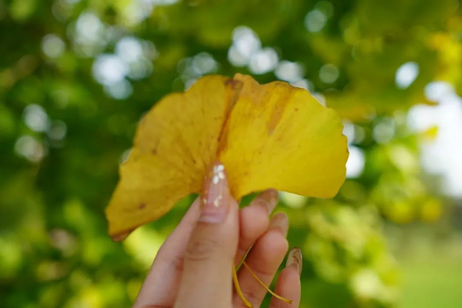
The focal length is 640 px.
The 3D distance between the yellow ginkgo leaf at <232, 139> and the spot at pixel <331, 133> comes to 3.6 centimeters.
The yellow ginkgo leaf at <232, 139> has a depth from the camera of 22.9 centimeters.
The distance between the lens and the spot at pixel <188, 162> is 23.8 centimeters.
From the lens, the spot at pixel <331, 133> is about 22.1 centimeters away.
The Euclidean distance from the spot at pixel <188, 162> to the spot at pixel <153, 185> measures 1.8 centimeters.
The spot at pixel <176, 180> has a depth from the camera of 24.5 centimeters.
